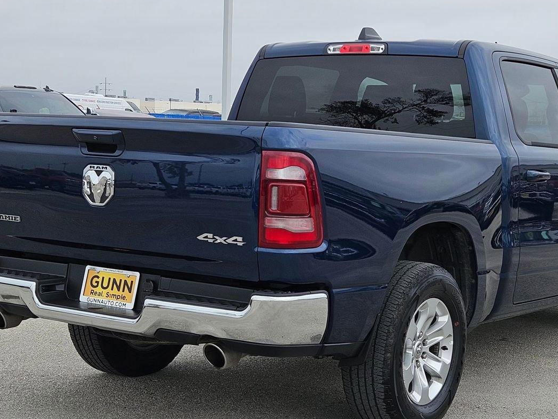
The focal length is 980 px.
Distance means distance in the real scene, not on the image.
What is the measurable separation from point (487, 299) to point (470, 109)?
1.01 metres

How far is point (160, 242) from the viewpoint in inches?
162

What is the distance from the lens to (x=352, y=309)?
13.4 feet

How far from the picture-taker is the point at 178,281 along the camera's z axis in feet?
13.4

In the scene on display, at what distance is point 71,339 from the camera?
5.78 metres

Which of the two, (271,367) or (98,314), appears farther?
(271,367)

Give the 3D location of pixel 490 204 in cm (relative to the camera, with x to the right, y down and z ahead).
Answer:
(107, -2, 496)

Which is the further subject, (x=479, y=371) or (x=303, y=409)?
(x=479, y=371)

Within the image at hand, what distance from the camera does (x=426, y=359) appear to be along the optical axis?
4.63 metres

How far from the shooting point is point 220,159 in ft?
13.0

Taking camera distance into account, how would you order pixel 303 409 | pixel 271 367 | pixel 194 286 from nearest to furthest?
1. pixel 194 286
2. pixel 303 409
3. pixel 271 367

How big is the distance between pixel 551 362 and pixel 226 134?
3260 millimetres

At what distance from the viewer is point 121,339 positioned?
538 centimetres

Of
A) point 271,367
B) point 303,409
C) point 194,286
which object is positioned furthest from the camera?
point 271,367

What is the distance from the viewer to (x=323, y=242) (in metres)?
3.95

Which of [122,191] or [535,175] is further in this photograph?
[535,175]

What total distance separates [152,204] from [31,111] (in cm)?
1261

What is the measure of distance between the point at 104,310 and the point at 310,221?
1007 millimetres

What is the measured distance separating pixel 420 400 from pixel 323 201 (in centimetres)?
123

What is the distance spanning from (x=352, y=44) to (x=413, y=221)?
1652 mm

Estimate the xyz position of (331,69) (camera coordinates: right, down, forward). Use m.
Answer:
(0.31, -0.82, 5.73)

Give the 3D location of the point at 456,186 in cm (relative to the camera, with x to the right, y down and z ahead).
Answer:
(85, -11, 467)

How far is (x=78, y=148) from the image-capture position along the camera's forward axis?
438 centimetres
